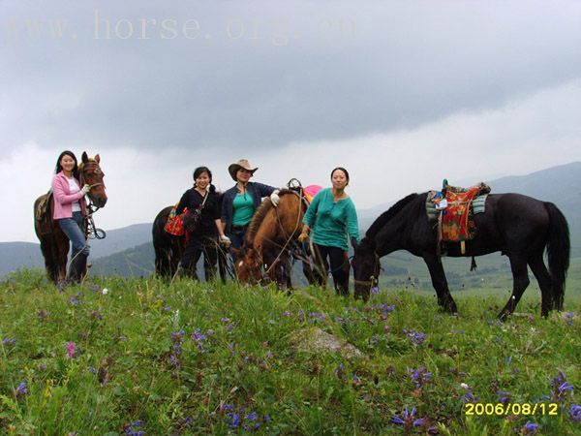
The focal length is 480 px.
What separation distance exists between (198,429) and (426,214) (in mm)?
6278

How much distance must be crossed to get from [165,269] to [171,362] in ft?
28.3

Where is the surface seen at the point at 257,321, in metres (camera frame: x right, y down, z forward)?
(-0.36, 1.10, 5.07)

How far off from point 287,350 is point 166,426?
66.2 inches

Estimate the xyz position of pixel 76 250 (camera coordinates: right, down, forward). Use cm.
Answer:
(-392, 60, 873)

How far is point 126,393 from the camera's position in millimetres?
3676

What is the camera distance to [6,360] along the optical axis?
3.82m

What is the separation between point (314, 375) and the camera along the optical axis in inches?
167

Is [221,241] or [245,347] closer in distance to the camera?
[245,347]

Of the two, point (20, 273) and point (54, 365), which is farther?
point (20, 273)

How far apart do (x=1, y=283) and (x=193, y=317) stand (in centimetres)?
750

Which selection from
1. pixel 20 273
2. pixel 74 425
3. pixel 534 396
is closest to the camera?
pixel 74 425

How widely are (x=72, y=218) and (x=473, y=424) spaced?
7.94 meters

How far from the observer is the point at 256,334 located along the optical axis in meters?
4.95

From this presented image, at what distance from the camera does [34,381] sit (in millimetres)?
3797

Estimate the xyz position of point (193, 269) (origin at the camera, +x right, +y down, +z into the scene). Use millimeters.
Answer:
(-2000, 1064, 9781)

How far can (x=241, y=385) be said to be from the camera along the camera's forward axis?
3.87 m

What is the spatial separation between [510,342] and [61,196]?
7582 millimetres

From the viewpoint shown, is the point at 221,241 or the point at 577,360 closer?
the point at 577,360

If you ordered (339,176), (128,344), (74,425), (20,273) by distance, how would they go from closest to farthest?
1. (74,425)
2. (128,344)
3. (339,176)
4. (20,273)

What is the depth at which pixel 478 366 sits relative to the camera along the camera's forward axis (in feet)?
14.7

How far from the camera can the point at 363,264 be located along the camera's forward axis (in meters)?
8.77

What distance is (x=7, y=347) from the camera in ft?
14.8
